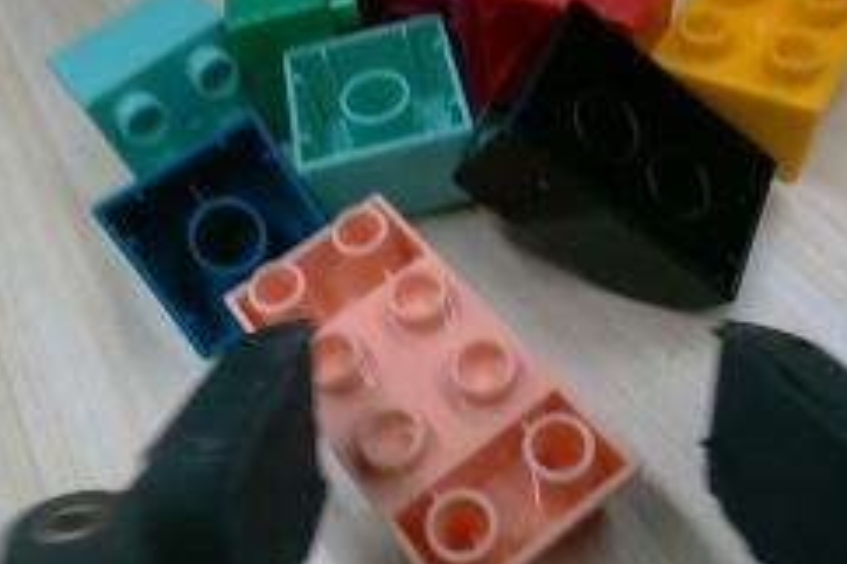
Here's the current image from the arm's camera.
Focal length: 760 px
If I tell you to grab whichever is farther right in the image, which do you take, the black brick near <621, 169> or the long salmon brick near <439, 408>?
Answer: the black brick
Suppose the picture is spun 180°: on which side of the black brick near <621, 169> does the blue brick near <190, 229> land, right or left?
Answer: right
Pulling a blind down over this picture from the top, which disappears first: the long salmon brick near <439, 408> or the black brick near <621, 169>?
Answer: the black brick
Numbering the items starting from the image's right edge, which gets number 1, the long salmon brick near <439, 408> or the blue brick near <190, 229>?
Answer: the long salmon brick
